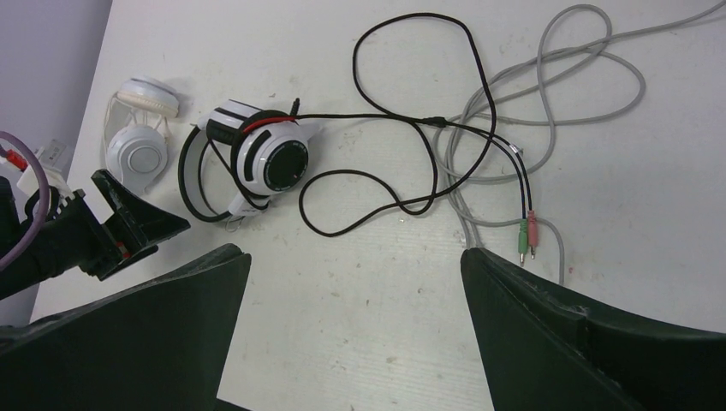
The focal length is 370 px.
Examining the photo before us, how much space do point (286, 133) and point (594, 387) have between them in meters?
0.402

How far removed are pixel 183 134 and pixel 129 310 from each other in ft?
1.930

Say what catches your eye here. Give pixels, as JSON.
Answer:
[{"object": "grey cable", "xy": [640, 86]}, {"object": "black cable", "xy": [368, 116]}]

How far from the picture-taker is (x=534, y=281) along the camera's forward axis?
0.324 ft

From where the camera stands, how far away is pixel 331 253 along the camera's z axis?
456 millimetres

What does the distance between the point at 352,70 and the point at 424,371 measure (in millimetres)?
379

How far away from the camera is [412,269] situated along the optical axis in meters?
0.414

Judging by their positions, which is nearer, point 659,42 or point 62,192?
point 659,42

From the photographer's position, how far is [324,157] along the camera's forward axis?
48.7 cm

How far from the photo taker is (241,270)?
14.3 centimetres

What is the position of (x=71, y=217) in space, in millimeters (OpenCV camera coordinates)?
(-317, 13, 403)

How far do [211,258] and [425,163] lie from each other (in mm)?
342

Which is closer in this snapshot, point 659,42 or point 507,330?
point 507,330

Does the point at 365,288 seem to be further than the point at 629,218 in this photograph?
Yes

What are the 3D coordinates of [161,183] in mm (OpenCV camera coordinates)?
(-322, -34, 598)

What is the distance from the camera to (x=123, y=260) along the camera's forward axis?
0.429 m

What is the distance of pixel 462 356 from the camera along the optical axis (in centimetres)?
37.6

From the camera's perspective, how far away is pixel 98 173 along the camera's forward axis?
414 millimetres
